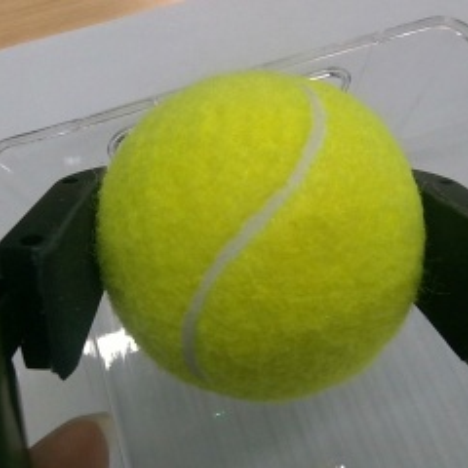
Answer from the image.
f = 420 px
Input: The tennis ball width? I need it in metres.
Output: Approximately 0.067m.
